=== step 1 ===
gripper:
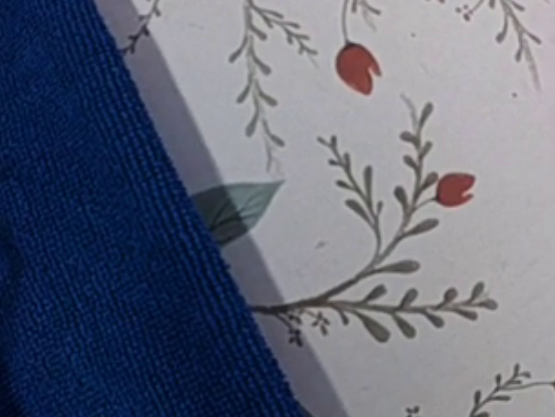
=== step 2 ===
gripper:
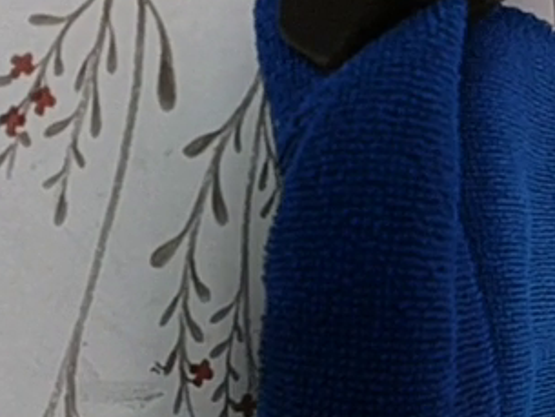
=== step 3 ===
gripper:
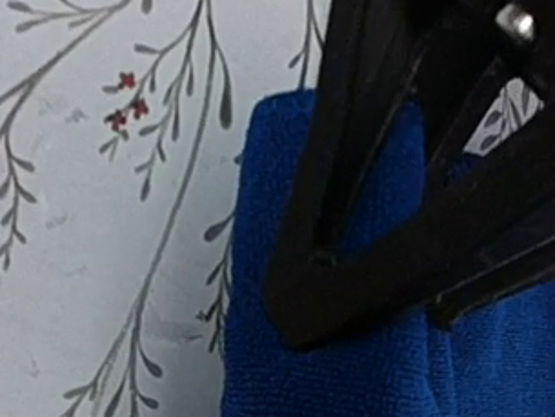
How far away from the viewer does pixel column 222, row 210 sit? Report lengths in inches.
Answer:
~5.2 in.
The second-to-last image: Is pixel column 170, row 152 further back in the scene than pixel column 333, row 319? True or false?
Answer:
True.
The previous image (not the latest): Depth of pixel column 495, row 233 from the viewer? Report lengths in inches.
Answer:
~3.9 in.
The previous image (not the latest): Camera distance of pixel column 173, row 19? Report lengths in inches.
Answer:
~3.8 in.
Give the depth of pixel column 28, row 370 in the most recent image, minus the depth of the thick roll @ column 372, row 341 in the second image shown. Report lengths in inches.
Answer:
1.3 in.
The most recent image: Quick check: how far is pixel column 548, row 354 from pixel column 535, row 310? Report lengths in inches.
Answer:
~0.6 in.
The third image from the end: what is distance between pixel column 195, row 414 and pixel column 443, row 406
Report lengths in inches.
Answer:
~1.6 in.
